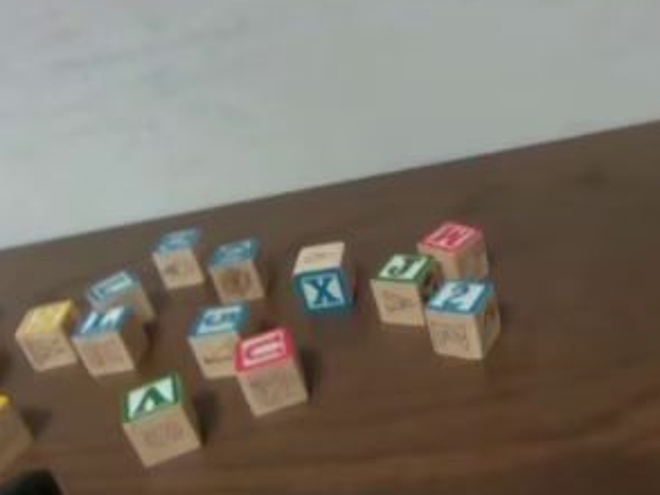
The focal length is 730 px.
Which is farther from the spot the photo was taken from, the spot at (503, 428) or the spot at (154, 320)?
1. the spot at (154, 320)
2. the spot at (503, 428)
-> 1.
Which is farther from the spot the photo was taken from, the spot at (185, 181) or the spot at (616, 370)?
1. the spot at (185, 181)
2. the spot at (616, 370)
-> 1.
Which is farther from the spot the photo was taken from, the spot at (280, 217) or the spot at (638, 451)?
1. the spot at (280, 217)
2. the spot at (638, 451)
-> 1.
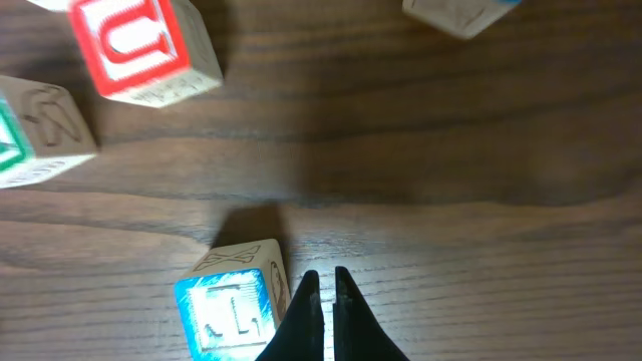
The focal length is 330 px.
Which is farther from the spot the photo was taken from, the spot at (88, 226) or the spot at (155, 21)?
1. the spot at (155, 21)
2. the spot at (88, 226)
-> 2.
